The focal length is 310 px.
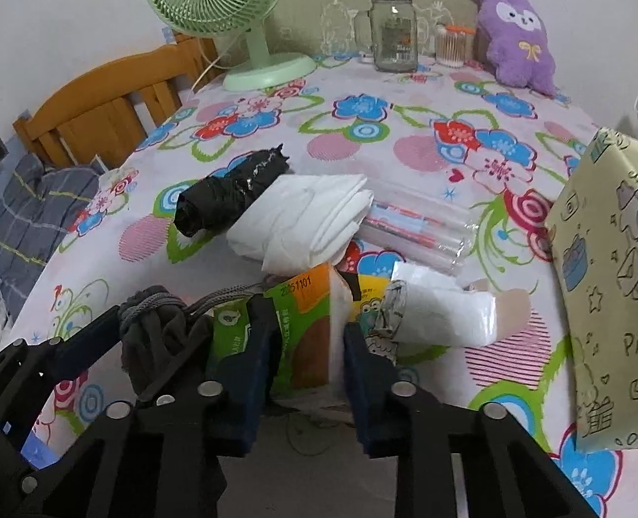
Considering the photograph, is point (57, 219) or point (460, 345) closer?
point (460, 345)

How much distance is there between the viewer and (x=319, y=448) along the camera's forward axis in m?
0.126

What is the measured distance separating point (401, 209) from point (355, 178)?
36 mm

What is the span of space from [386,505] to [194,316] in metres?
0.129

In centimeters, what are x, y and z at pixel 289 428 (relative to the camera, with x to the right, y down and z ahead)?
(-1.4, 8.4, 13.4)

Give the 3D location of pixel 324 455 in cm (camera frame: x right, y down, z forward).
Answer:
(0.4, 9.4, 12.4)

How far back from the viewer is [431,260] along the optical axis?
0.183 meters

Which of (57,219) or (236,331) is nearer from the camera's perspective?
(236,331)

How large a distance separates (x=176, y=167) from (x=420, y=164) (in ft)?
0.840

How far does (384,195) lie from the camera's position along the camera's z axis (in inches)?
7.86

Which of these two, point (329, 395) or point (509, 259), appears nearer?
point (329, 395)

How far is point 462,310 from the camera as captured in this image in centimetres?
13.4

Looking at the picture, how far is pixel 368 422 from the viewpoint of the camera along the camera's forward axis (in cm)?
7.0

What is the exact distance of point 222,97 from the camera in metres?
0.432

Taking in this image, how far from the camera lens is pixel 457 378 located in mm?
138

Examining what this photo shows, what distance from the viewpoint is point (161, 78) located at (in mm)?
555

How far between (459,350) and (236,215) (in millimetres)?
175

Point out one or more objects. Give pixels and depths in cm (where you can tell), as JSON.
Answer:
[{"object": "clear pen pack", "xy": [413, 223]}, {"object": "white plastic packet", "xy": [437, 312], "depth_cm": 13.3}]
